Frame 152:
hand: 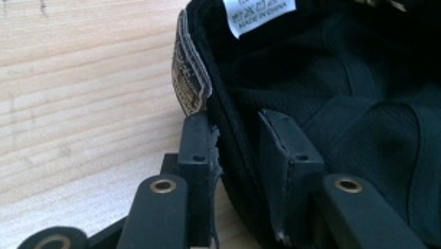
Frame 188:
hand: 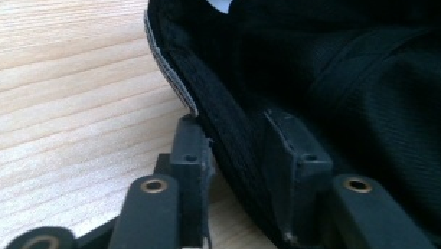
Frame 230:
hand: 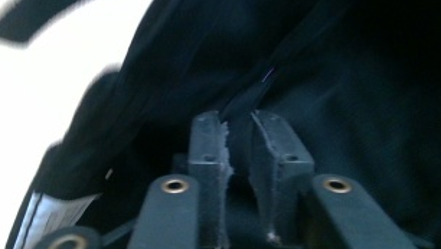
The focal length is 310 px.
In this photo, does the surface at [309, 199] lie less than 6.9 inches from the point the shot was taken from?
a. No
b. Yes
b
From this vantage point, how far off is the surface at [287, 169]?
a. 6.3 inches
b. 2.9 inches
b
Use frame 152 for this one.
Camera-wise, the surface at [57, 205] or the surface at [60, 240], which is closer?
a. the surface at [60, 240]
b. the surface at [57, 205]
a
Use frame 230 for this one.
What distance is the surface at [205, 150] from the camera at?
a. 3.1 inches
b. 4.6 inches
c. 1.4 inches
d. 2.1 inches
a
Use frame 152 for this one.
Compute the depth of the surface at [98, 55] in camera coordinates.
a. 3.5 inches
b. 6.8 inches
b
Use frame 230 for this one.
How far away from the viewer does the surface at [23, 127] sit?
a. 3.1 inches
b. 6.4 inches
b
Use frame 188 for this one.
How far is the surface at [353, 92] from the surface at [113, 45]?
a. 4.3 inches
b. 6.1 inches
a
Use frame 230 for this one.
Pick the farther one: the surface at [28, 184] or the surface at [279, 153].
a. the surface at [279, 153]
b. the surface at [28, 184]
b
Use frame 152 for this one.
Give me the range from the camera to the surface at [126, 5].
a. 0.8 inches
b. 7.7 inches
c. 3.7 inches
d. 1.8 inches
b
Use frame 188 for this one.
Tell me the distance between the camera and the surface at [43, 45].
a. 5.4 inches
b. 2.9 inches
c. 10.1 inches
a
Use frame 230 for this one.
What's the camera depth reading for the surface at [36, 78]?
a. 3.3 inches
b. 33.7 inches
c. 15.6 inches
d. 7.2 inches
d
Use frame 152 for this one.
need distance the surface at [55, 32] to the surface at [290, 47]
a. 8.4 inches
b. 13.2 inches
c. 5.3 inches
c
